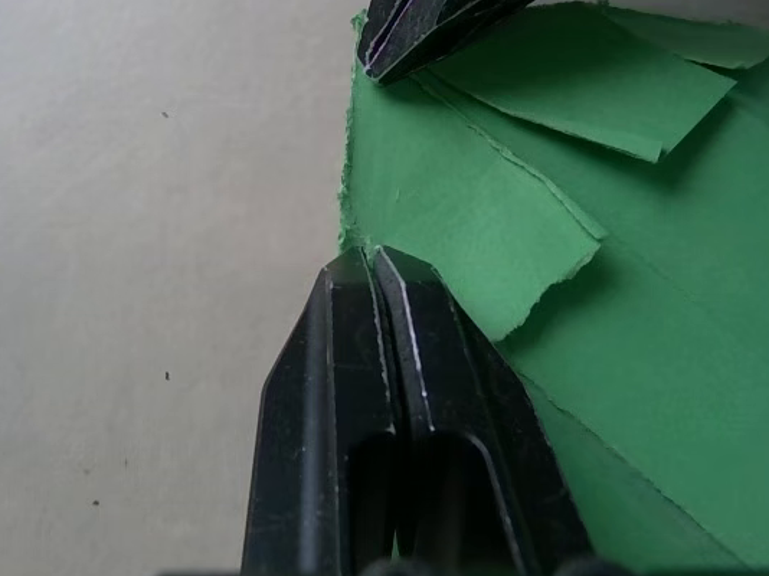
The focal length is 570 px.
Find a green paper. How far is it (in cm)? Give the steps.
Location: (562, 68)
Edges: (491, 30), (690, 130)
Size in pixels = sqrt((690 - 491)**2 + (130 - 30)**2) = 223 px
True size ~ 4.5 cm
Depth = focal length * true size / size in pixels = 570 * 4.5 / 223 = 11.5 cm
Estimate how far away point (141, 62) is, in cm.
12.3
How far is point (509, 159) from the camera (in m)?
0.11
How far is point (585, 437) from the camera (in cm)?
8.9
